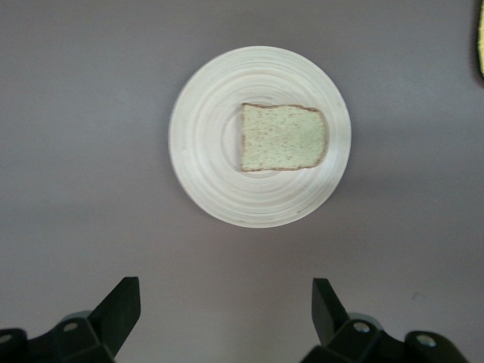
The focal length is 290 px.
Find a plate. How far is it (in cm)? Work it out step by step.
Position in the image: (252, 75)
Opposite edges: (169, 136), (350, 136)
Apparent size = 350 - 169 = 181 px
Actual size ~ 30.5 cm
Distance from the camera = focal length * actual size / apparent size = 290 * 30.5 / 181 = 48.9 cm
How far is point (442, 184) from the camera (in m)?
0.547
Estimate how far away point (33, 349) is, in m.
0.100
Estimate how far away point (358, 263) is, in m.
0.580
